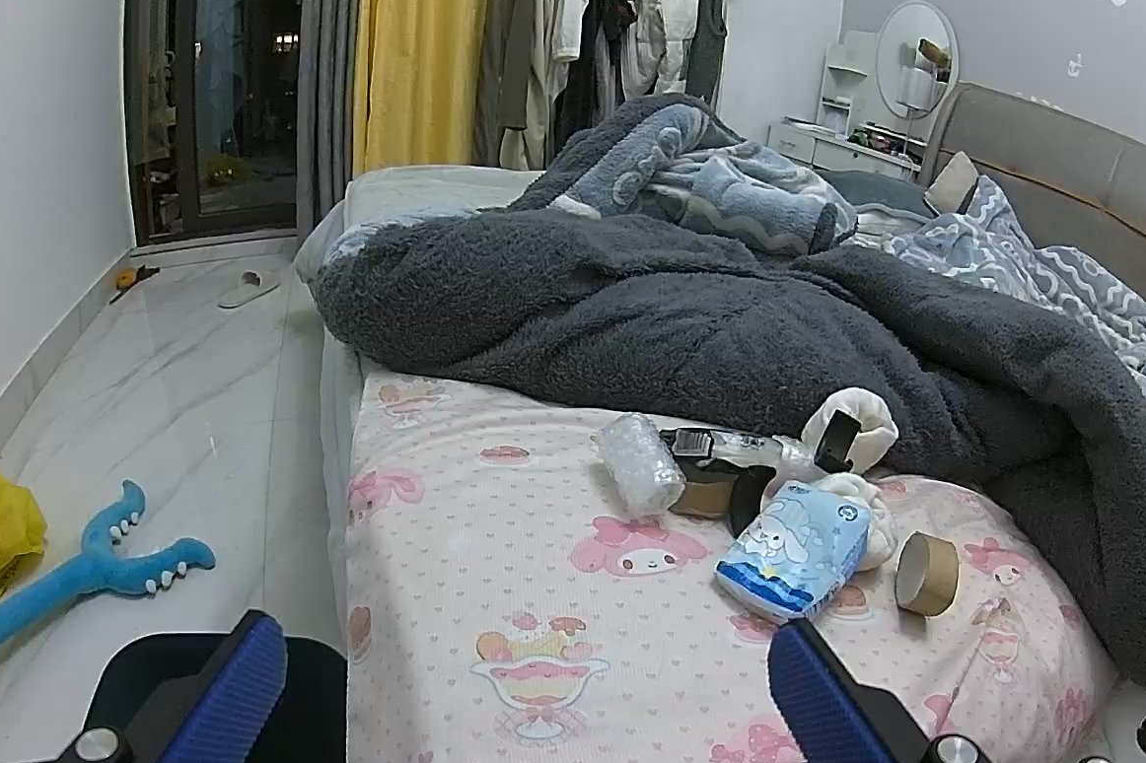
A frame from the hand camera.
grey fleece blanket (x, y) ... 725,310
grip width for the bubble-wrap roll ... 0.036 metres
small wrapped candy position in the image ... can't see any small wrapped candy
